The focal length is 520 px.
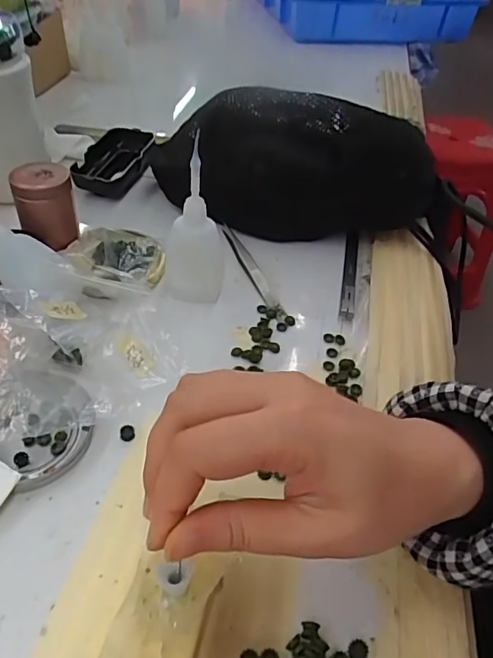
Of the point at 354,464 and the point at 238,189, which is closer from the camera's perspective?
the point at 354,464

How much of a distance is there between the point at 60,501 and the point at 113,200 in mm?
311

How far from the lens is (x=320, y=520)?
193mm

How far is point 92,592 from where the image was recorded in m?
0.247

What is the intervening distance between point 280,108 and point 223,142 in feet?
0.288

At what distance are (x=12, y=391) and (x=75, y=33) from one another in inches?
24.53

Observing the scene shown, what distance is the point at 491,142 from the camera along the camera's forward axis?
4.966 feet

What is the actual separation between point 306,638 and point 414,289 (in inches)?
11.17

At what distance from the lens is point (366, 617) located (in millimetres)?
248

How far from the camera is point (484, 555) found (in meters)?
0.227

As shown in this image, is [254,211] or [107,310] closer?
[107,310]

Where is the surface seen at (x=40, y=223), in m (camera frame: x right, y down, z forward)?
(-0.166, -0.085, 0.414)

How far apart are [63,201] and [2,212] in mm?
110

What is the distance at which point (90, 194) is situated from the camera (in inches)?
19.35

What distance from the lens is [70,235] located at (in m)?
0.426

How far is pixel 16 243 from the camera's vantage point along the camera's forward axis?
37.8 cm

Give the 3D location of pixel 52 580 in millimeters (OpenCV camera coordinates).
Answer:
(-94, 122, 250)

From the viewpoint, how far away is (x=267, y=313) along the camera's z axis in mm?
396

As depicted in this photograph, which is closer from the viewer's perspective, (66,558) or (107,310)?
(66,558)

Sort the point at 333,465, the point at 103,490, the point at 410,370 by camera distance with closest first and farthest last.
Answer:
the point at 333,465, the point at 103,490, the point at 410,370

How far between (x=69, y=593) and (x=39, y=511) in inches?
1.88

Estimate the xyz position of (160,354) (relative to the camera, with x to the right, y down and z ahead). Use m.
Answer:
(-0.058, 0.017, 0.348)

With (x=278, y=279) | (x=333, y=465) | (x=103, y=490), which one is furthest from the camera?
(x=278, y=279)
